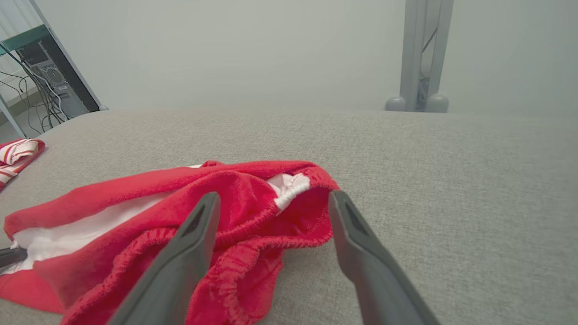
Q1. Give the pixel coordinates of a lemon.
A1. Not in this picture

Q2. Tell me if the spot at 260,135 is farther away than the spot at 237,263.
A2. Yep

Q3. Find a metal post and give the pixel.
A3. 418,33

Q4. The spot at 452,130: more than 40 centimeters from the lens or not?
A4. Nope

